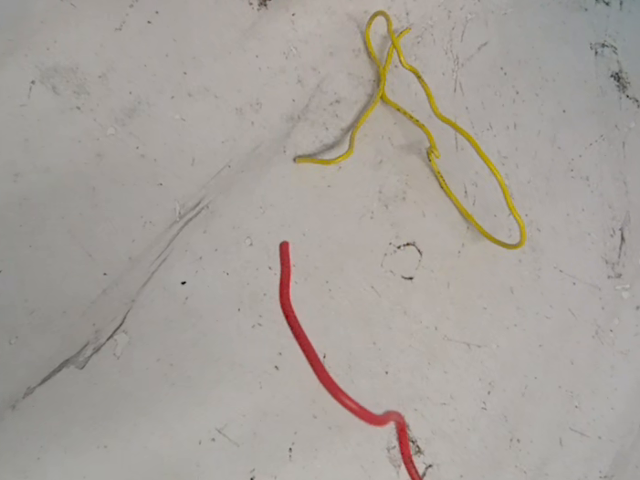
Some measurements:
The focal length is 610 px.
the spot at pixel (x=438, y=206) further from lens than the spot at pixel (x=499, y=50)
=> no
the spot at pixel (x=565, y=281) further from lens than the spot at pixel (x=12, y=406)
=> yes
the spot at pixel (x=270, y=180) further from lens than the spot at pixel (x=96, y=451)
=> yes
